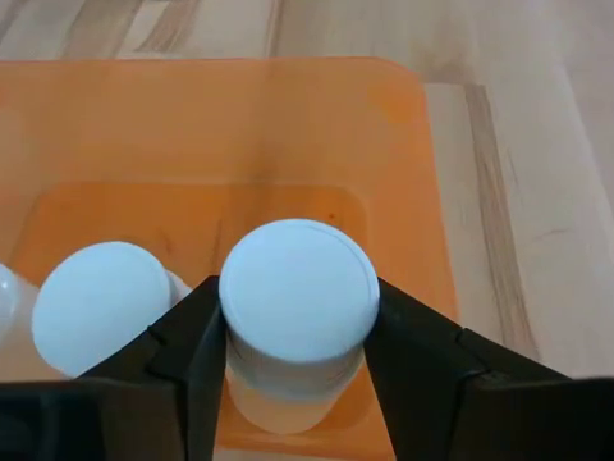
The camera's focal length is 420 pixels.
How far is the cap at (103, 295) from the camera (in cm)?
9.9
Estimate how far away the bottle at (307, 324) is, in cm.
8.9
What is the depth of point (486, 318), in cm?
16.6
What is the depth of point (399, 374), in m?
0.079
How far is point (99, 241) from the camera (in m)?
0.197
